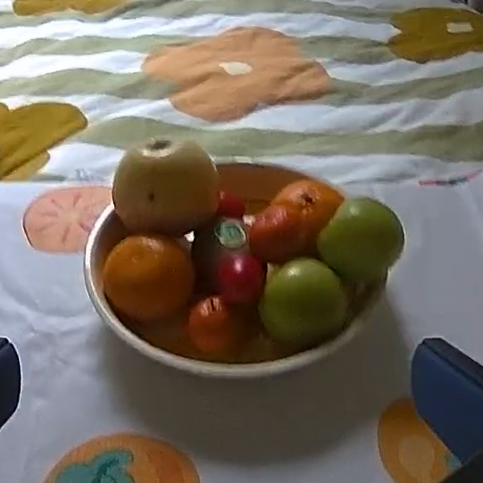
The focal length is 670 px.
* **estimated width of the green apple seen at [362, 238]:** 4.8cm
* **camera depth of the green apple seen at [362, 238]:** 39.8cm
